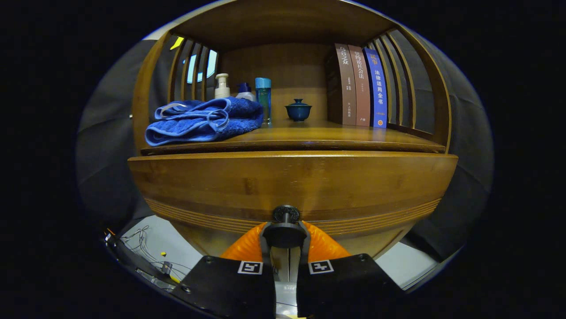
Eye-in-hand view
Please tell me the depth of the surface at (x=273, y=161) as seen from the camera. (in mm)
About 119 millimetres.
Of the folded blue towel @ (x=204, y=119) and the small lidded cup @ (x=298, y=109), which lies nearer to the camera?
The folded blue towel.
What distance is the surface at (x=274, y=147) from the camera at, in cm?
About 13.5 centimetres.
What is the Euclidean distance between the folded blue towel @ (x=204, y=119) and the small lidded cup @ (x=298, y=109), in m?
About 0.241 metres.
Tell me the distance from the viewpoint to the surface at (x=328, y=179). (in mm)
About 123 millimetres.
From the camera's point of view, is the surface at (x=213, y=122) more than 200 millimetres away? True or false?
False.
